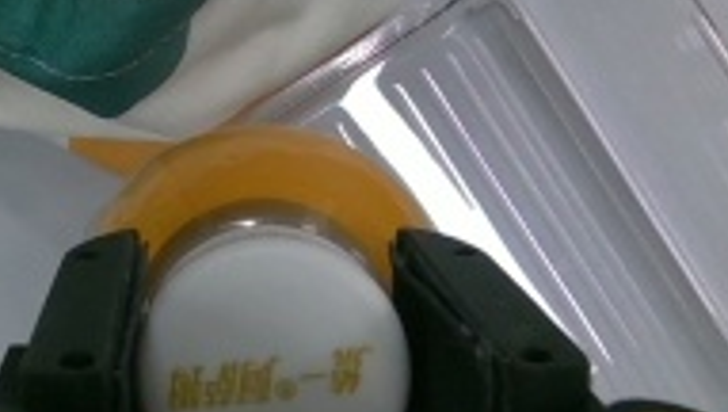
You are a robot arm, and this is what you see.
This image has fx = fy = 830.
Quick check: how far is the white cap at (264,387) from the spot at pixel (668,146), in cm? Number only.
24.3
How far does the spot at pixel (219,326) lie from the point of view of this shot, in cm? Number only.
8.4
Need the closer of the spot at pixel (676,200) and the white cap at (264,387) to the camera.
white cap at (264,387)
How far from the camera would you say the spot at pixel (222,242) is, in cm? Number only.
8.6
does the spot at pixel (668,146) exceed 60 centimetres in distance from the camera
No
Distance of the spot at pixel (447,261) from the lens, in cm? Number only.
9.9
